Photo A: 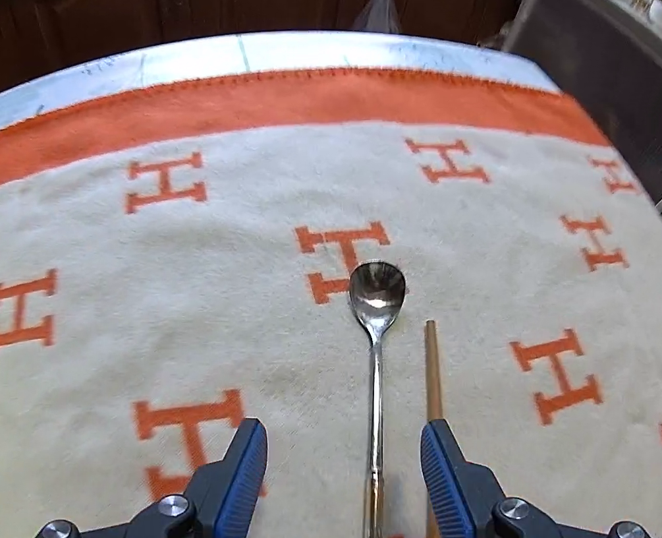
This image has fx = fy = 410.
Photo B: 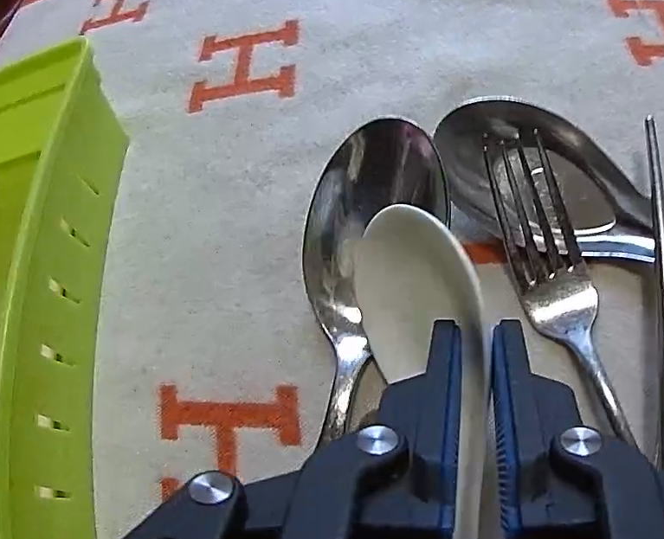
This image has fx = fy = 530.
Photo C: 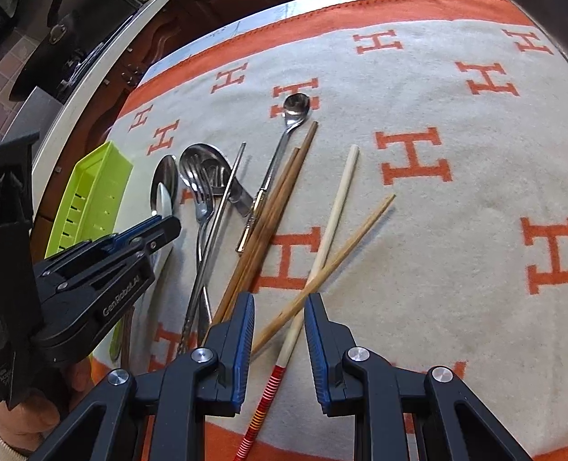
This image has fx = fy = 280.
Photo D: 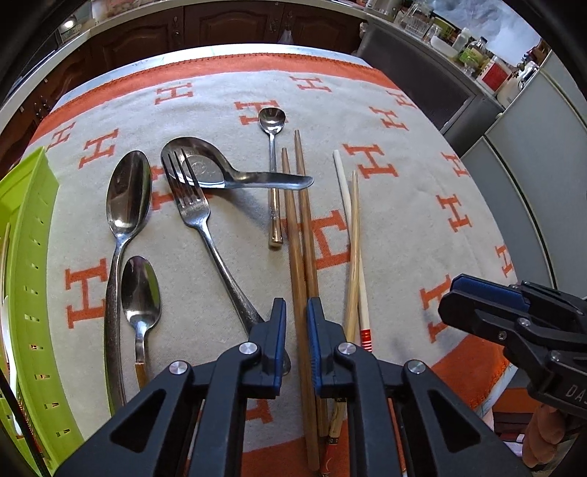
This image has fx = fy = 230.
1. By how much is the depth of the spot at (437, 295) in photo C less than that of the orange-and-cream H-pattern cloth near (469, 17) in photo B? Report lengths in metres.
0.057 m
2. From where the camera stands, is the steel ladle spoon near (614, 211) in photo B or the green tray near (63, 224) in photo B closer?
The steel ladle spoon
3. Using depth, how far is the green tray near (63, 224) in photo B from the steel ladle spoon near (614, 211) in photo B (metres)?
0.169 m
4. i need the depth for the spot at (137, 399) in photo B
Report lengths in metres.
0.159 m
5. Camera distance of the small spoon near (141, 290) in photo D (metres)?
0.109 m
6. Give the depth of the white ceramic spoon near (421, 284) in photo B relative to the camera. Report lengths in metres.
0.130 m
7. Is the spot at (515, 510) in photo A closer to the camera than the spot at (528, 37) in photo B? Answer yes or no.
Yes
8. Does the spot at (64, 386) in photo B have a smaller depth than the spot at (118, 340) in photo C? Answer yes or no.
Yes
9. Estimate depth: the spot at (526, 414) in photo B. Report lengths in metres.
0.086 m
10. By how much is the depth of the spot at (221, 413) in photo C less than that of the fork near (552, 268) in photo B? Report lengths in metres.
0.075 m
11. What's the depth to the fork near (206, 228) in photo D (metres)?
0.139 m
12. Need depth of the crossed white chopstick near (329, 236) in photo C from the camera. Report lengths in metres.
0.167 m
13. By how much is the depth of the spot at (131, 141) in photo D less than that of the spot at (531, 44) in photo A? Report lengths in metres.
0.599 m
